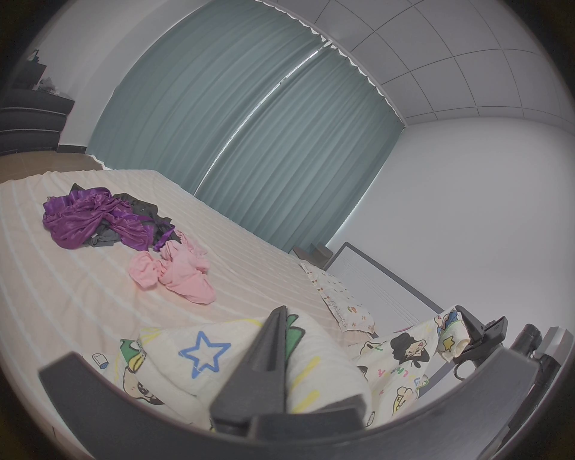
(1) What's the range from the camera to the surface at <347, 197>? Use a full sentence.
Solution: The surface at <347, 197> is at a depth of 186.1 cm.
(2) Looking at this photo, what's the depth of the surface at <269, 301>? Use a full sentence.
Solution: In camera coordinates, the surface at <269, 301> has a depth of 62.0 cm.
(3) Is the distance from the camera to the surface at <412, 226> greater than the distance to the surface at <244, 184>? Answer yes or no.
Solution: No
